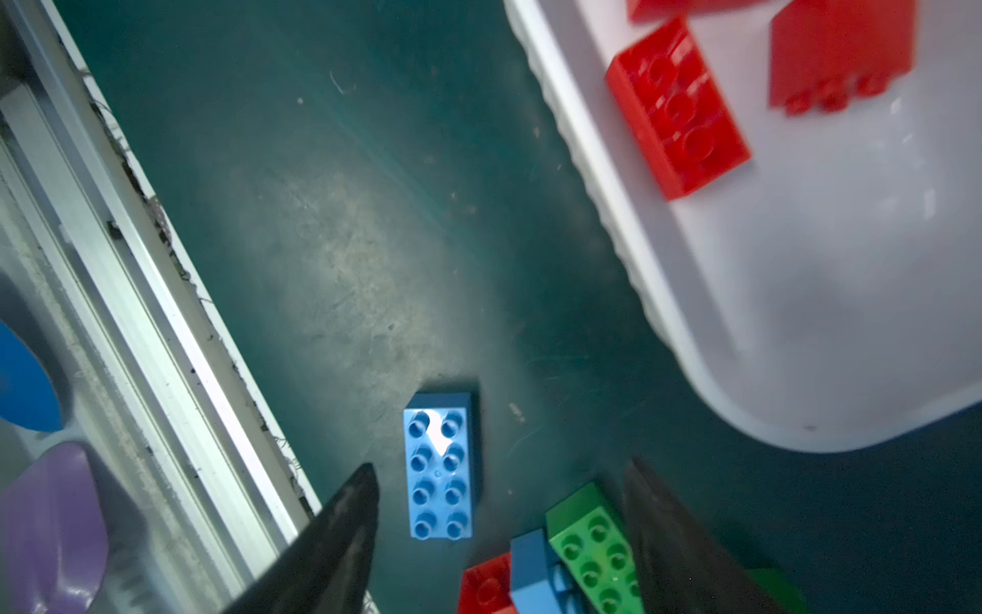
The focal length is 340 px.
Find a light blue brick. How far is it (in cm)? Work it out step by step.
Location: (438, 414)
Edges: (406, 467), (472, 465)
Size in the image = √((472 - 406)² + (467 - 465)²) = 66 px
Physical size ≈ 3.2 cm
Distance = focal length × physical size / size in the image = 340 × 3.2 / 66 = 16.5 cm
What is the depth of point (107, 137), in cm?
19.3
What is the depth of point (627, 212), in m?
0.112
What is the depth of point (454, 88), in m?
0.176
